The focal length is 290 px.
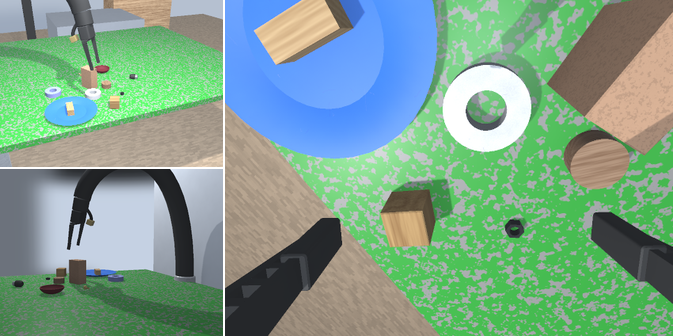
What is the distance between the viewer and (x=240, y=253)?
5.143 feet

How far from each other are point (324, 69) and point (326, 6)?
55mm

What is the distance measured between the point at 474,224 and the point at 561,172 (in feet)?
0.325

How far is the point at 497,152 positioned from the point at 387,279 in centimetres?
146.0

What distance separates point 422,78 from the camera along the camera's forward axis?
22.3 cm

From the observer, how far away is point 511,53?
22.1 centimetres

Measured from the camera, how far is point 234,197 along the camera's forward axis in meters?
1.397

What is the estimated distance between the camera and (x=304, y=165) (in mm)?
285

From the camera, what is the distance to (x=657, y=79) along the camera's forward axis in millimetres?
132

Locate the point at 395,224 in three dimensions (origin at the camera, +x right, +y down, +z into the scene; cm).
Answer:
(-4.8, 5.1, 25.7)

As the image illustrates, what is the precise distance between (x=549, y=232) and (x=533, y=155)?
0.087m

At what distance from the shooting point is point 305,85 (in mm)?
245

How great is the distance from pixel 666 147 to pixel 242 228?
1.788 m

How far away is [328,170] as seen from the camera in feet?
0.936

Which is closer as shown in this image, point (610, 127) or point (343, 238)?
point (610, 127)

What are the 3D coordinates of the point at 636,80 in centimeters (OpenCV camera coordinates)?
(8.7, -4.0, 13.3)

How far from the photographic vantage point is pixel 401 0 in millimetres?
203

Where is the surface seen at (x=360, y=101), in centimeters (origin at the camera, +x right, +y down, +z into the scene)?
(-7.6, -5.7, 24.5)

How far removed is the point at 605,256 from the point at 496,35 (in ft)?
0.793
